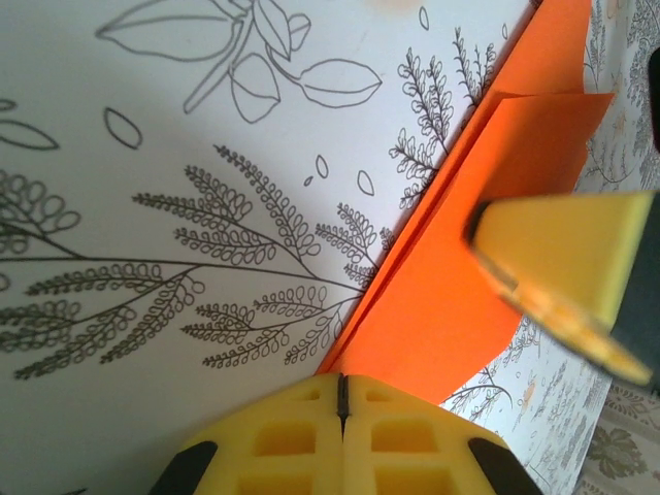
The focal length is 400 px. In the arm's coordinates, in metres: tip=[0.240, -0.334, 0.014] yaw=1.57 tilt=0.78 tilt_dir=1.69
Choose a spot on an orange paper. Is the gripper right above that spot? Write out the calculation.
Orange paper: pixel (429, 324)
Where the gripper would land: (333, 390)
Error right in the picture ≈ 0.039 m
Error up in the picture ≈ 0.001 m
Picture right, in the arm's axes = (cos(yaw), sin(yaw)) = (cos(1.57), sin(1.57)) = (0.001, 1.000)
Picture up, in the arm's axes = (-sin(yaw), cos(yaw)) = (-1.000, 0.001)
Move = error right × picture right + error up × picture up = 0.039 × (0.001, 1.000) + 0.001 × (-1.000, 0.001) = (-0.001, 0.039) m
Goal = tip + move = (0.240, -0.334) + (-0.001, 0.039) = (0.239, -0.295) m
Distance to move = √((-0.001)² + 0.039²) = 0.039 m
Lined up (within 0.02 m)? 0.039 ≥ 0.02, so no
